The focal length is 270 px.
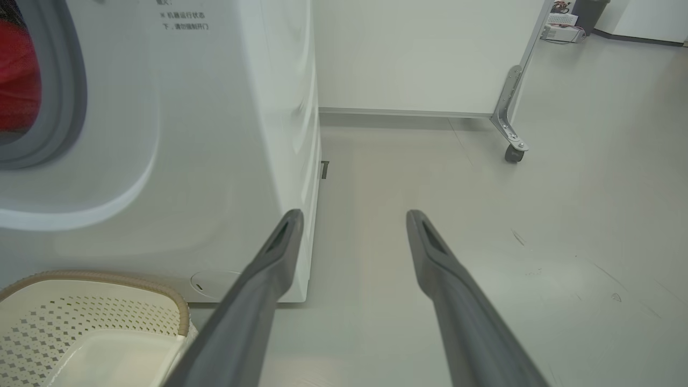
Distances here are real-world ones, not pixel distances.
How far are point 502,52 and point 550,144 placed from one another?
34.8 centimetres

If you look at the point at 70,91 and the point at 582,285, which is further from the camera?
the point at 582,285

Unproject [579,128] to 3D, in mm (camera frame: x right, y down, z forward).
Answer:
(824, -216, 892)

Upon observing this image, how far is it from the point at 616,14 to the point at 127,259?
10.318 ft

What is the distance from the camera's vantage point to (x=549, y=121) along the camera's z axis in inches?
36.37

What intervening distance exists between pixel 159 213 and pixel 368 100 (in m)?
0.65

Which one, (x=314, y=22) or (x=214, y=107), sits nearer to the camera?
(x=214, y=107)

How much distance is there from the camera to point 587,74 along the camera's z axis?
132.4cm

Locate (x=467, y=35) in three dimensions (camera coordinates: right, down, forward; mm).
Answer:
(312, -388, 651)

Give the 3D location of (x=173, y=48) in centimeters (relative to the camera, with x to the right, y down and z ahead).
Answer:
(-10.3, -8.7, 15.9)

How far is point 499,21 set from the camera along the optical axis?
0.62 m

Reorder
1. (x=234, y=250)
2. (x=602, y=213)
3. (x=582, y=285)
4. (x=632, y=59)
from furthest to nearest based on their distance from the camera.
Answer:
(x=632, y=59) > (x=602, y=213) > (x=582, y=285) > (x=234, y=250)

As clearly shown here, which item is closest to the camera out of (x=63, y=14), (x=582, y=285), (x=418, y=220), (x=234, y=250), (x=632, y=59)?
(x=418, y=220)

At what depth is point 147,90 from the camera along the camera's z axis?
0.19m

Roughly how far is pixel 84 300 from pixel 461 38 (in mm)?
894

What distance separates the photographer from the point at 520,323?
16.41 inches

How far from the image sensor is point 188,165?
8.67 inches

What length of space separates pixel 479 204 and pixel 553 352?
0.32 metres

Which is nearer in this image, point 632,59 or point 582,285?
point 582,285

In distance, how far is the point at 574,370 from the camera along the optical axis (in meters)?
0.37

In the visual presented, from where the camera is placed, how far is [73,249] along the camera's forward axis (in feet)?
0.98

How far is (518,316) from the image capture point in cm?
42.6

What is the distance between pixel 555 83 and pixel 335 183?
4.129ft
